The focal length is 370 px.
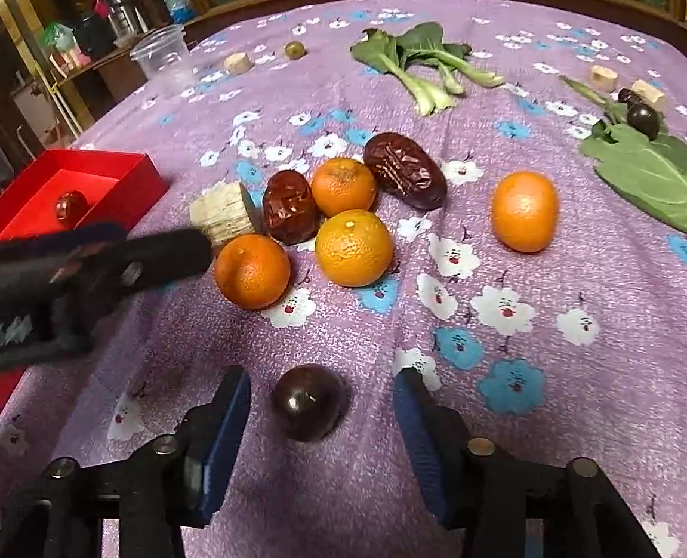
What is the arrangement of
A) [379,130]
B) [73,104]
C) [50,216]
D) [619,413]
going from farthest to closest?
[73,104]
[50,216]
[379,130]
[619,413]

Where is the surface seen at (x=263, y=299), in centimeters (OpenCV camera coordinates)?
(-3.4, 0.9, 15.5)

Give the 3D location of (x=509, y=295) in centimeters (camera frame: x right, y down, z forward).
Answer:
(7.1, 0.7, 14.6)

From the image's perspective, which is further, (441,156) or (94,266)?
(441,156)

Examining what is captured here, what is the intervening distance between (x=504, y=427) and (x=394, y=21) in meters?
0.516

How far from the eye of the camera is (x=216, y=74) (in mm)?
398

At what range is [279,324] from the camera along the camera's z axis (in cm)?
15.7

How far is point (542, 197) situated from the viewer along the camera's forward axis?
0.446 ft

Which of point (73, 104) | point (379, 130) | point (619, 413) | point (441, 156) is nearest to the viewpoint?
point (619, 413)

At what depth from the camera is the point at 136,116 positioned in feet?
1.252

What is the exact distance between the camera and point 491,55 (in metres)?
0.303

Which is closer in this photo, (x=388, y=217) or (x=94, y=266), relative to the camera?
(x=94, y=266)

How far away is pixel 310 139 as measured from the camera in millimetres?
240

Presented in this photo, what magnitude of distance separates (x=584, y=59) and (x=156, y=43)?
0.502 metres

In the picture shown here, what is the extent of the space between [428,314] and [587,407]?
0.247 ft

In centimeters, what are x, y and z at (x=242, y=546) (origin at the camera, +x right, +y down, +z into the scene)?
(-3.4, 9.5, 10.1)

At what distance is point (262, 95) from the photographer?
1.038 ft

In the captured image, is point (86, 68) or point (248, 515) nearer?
point (248, 515)

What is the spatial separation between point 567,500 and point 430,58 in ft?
1.154

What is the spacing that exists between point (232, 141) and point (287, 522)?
26.1 cm

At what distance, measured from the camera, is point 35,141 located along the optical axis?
97.60 inches

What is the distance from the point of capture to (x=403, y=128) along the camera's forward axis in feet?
0.749

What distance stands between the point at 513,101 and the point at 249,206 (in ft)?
0.690
